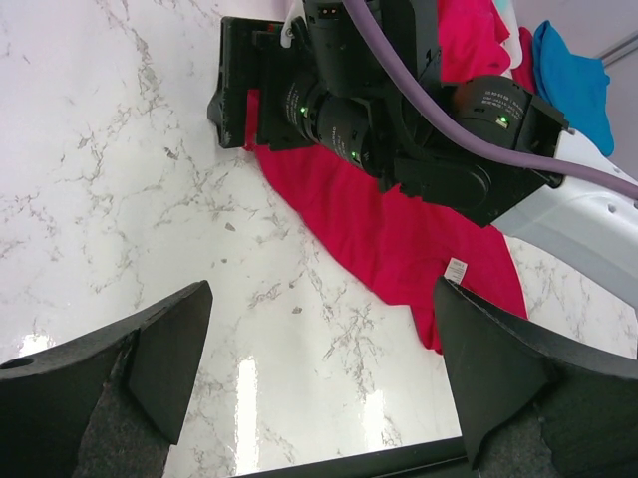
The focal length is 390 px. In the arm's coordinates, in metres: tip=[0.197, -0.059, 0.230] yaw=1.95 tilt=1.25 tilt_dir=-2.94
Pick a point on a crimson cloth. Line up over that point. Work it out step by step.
Crimson cloth: at (395, 241)
Where the gripper would land: (201, 336)
Gap right in the image ≈ 0.209 m
Gap up in the image ≈ 0.118 m
Image right, in the arm's axes = (cos(yaw), sin(yaw)) = (cos(1.95), sin(1.95)) = (-0.370, 0.929)
Image up, in the arm's axes = (-sin(yaw), cos(yaw)) = (-0.929, -0.370)
Move = gap right × image right + gap up × image up = 0.209 × (-0.370, 0.929) + 0.118 × (-0.929, -0.370) = (-0.187, 0.151) m
Target = tip + move = (0.197, -0.059) + (-0.187, 0.151) = (0.010, 0.092) m
Length of the move = √((-0.187)² + 0.151²) = 0.240 m
Lined up already (within 0.02 m)? 0.240 ≥ 0.02, so no
